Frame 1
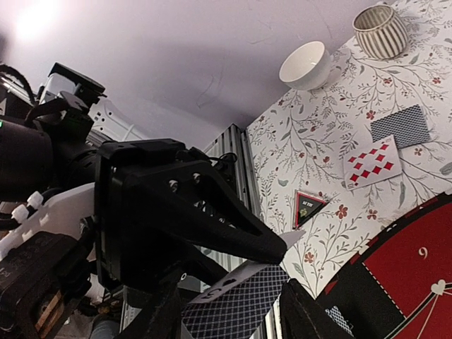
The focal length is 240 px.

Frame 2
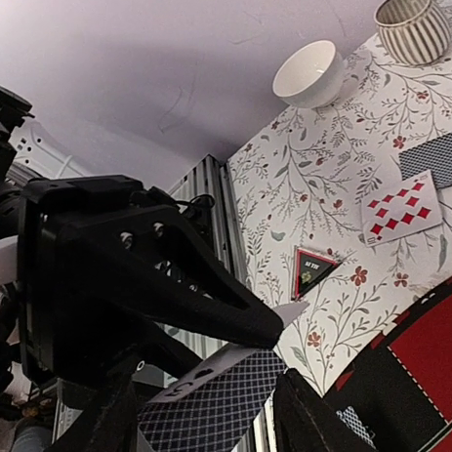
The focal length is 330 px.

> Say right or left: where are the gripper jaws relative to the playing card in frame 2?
Left.
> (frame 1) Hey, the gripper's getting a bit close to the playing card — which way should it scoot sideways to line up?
Right.
